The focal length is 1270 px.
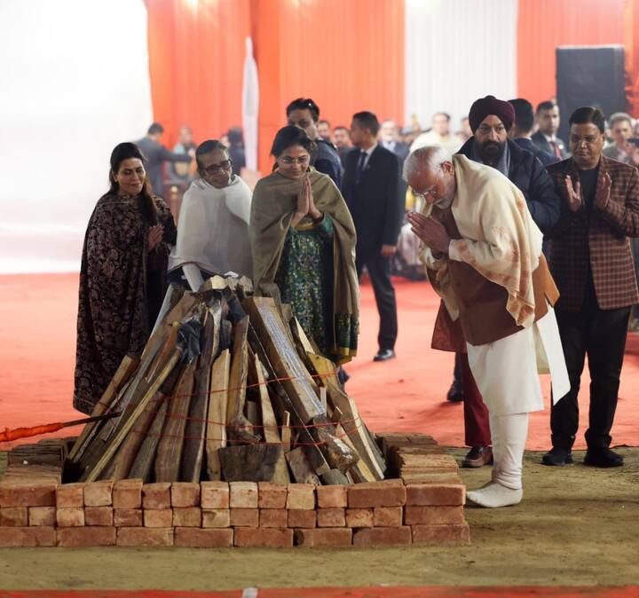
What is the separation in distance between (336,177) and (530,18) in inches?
381

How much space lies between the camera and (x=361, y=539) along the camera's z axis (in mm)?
4879

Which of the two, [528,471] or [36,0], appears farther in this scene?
[36,0]

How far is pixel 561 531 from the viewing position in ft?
16.8

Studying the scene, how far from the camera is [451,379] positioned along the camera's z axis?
8930mm

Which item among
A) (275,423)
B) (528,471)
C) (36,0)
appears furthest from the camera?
(36,0)

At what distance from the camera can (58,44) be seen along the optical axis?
1648 centimetres

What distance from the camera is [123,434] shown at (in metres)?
5.21

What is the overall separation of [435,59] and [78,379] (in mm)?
11213

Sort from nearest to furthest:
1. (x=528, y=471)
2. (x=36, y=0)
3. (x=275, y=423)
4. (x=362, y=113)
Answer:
(x=275, y=423) < (x=528, y=471) < (x=362, y=113) < (x=36, y=0)

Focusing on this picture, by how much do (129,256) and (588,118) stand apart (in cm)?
236

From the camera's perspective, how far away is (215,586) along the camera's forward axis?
4.33m

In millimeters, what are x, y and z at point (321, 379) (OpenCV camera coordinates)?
(10, 351, 5566)

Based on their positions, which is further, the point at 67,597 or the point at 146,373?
the point at 146,373

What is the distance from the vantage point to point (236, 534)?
486 cm

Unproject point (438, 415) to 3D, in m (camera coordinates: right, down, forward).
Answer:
(0.71, 0.70, 7.62)

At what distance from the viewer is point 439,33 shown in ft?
55.0

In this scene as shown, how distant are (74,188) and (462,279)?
12.0 m

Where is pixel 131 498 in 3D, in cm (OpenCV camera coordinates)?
(-71, 76, 485)

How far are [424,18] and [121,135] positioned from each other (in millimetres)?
4287

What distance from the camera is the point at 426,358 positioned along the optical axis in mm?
9852

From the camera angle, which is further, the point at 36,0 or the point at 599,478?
the point at 36,0

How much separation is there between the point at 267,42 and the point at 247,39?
32 cm
